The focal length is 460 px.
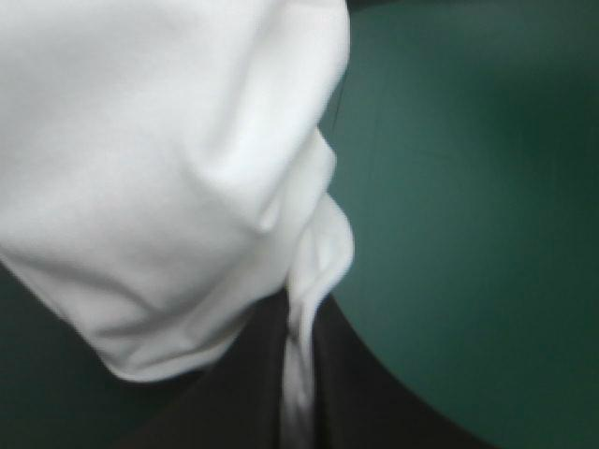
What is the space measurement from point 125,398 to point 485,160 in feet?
0.40

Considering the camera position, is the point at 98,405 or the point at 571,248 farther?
the point at 571,248

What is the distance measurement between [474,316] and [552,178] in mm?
55

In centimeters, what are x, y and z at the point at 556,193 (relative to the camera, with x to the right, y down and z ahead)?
(8.4, -0.3, 15.1)

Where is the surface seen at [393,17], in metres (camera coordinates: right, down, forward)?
(0.032, -0.061, 0.155)

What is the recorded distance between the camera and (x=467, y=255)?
13.8cm

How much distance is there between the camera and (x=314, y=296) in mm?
108

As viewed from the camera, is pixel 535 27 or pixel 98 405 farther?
pixel 535 27

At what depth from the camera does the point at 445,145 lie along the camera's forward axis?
0.15m

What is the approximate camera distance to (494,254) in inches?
5.53

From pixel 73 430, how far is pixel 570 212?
15.3 centimetres

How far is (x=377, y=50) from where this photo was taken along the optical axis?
0.492ft

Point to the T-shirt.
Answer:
(168, 168)

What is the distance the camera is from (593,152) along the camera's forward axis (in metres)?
0.16

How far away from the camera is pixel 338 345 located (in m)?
0.09

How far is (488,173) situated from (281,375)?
99 millimetres

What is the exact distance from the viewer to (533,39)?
16.6cm
